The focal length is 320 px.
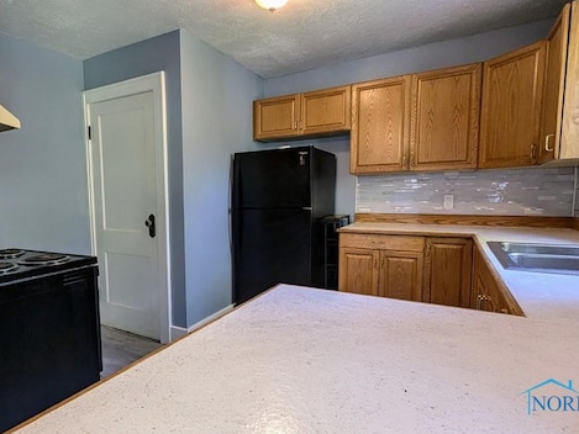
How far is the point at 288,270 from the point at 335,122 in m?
1.37

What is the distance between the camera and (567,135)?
1.80 meters

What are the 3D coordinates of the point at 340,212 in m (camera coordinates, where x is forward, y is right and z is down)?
(3.19, 0.48, -0.04)

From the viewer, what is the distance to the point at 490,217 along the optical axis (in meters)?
2.71

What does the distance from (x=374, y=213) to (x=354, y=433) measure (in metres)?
2.74

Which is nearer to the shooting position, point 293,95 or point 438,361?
point 438,361

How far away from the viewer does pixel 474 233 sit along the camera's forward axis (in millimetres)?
2221

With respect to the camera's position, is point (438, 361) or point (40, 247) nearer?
point (438, 361)

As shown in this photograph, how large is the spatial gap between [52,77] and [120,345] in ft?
7.32

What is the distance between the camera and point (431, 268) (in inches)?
92.7

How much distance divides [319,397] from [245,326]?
31 centimetres

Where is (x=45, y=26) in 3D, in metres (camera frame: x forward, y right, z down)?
(2.06, -1.70, -1.32)

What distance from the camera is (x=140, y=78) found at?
2.39m

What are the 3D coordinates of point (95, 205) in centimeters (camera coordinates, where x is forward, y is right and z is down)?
(270, -173, -10)

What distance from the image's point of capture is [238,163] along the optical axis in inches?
111

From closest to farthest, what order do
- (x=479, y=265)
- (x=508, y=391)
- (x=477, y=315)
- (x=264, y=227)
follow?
(x=508, y=391) → (x=477, y=315) → (x=479, y=265) → (x=264, y=227)

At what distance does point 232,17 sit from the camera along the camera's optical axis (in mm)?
2119

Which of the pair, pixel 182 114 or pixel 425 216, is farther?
pixel 425 216

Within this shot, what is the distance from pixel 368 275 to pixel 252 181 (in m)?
1.23

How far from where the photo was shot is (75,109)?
2.60m

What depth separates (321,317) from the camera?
0.83 m

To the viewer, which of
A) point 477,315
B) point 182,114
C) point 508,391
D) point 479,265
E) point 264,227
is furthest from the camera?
point 264,227

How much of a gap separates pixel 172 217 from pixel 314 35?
1.76m
